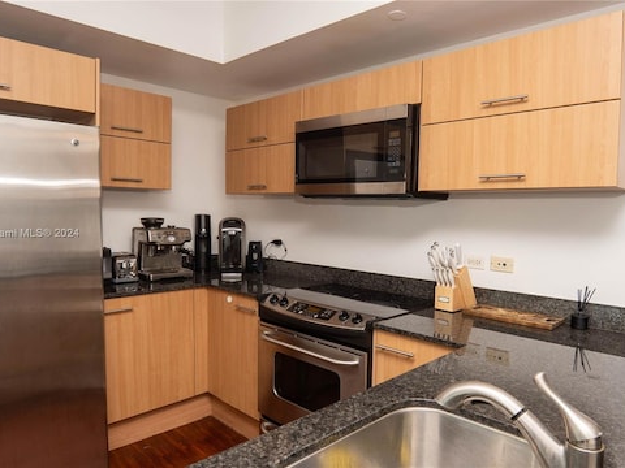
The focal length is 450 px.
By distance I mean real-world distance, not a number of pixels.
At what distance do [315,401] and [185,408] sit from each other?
43.6 inches

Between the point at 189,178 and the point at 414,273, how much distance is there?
1.89 metres

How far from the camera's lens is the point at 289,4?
234 centimetres

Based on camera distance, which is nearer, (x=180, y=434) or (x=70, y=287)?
(x=70, y=287)

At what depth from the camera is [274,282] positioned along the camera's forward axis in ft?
9.58

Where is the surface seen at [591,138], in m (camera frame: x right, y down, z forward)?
(1.00, -0.34, 1.57)

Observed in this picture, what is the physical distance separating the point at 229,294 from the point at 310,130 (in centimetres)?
106

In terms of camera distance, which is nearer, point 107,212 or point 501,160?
point 501,160

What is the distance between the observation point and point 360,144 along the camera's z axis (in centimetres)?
227

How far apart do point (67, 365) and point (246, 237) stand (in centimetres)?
167

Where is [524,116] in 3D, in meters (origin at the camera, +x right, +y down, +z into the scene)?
(0.83, -0.46, 1.74)

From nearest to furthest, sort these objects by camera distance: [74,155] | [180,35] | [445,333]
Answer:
[445,333] → [74,155] → [180,35]

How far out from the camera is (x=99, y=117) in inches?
95.4

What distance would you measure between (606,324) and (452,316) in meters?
0.62

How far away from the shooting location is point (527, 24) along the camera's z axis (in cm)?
205

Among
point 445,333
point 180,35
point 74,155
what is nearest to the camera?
point 445,333

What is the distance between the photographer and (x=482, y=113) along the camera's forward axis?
6.10 feet

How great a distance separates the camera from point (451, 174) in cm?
198

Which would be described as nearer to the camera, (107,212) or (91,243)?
(91,243)

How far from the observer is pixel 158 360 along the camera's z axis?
105 inches

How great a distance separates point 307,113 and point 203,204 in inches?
53.7

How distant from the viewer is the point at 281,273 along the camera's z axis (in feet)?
10.8

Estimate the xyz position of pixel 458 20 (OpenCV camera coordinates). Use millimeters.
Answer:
(683, -997, 2069)
